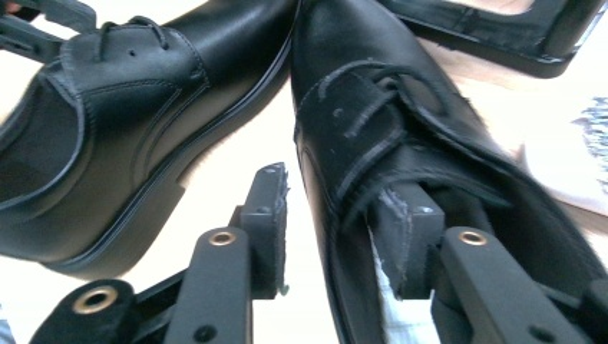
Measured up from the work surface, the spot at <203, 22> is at 0.067 m.
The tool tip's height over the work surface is 0.082 m.
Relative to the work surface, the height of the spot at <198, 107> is 0.046 m.
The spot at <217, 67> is 0.055 m above the work surface.
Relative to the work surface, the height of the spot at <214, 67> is 0.056 m.
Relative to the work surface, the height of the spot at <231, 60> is 0.050 m.
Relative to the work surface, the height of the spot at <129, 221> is 0.030 m.
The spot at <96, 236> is 0.040 m above the work surface.
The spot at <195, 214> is 0.000 m above the work surface.
